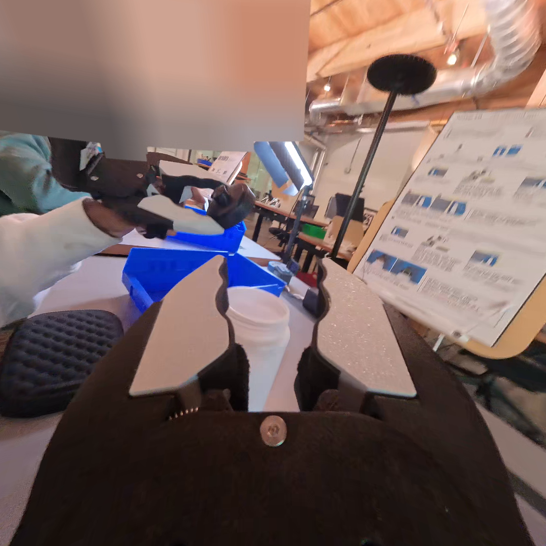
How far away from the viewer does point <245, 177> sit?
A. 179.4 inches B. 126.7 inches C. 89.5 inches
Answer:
A
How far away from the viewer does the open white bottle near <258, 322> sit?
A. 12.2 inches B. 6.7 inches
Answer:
B
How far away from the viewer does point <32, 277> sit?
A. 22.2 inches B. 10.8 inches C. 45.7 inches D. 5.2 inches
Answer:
B
